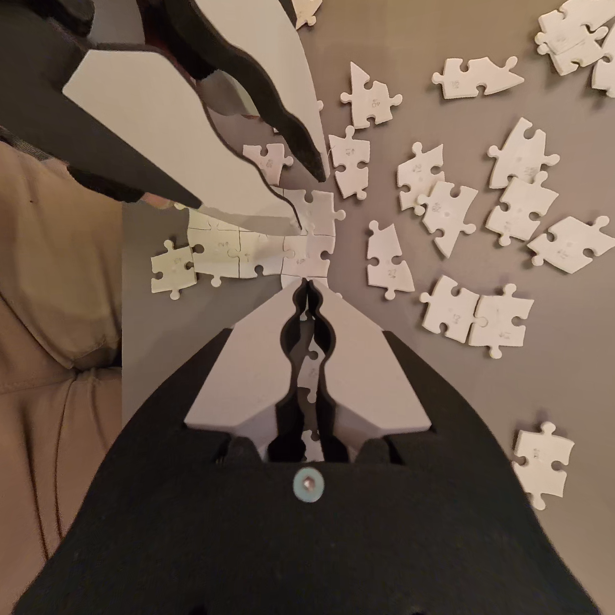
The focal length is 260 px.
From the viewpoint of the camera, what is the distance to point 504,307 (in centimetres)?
14.0

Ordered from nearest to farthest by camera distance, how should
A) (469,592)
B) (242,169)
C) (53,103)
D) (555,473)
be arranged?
(469,592)
(53,103)
(242,169)
(555,473)

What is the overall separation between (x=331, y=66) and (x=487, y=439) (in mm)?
214

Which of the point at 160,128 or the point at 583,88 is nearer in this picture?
the point at 160,128

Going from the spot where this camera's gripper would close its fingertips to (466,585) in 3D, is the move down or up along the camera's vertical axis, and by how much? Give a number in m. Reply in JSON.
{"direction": "down", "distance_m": 0.057}

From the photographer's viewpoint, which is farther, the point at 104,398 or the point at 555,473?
the point at 104,398

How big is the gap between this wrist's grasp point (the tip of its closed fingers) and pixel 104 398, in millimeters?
241

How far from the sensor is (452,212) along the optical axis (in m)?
0.147

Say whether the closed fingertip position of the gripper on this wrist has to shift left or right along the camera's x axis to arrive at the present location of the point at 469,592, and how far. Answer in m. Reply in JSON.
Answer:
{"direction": "right", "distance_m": 0.023}

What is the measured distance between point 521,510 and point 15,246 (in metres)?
0.353

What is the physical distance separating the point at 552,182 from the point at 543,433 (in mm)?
136

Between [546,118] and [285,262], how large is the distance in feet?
0.557

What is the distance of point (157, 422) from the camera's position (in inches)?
2.52

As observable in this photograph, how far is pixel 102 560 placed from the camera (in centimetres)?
4.0

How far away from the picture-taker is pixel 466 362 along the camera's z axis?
0.469 feet

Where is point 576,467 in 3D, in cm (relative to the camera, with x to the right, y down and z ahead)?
(13.8, 8.2, 13.2)

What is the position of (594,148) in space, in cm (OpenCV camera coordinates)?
(15.8, -8.8, 14.2)

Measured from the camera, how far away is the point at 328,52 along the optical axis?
0.166 metres

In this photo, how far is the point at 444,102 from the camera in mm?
154

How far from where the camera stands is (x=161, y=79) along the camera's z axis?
0.074m

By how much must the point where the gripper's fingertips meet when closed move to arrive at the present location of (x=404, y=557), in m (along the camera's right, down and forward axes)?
(0.015, 0.055, -0.111)

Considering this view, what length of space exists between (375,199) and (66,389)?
33.1 cm

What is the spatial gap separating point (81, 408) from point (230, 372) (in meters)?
0.259

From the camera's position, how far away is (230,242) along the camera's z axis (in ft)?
0.534

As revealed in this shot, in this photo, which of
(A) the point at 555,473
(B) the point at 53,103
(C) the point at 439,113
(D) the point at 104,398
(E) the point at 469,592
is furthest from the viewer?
(D) the point at 104,398

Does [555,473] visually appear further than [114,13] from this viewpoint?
Yes

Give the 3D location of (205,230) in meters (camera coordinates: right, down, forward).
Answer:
(-0.065, -0.049, 0.164)
